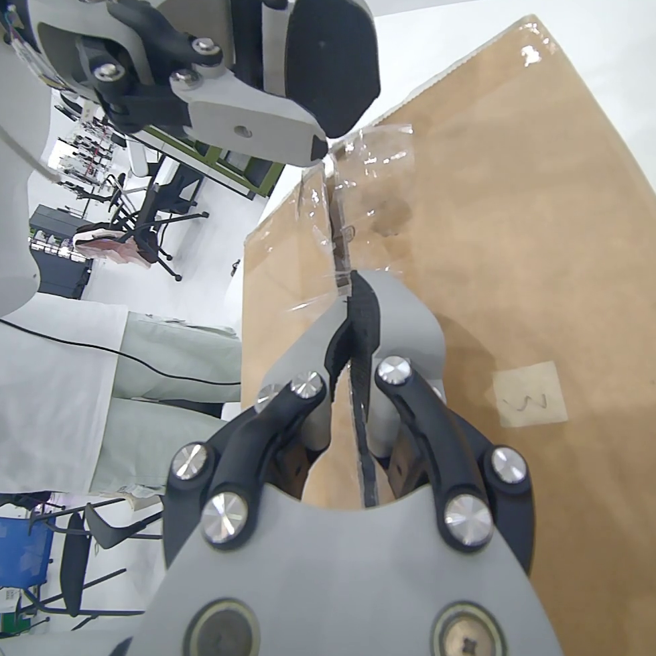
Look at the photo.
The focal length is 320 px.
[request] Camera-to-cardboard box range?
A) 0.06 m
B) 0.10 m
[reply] B
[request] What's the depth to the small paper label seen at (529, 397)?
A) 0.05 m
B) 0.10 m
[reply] B
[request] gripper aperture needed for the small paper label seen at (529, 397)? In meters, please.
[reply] 0.02 m.
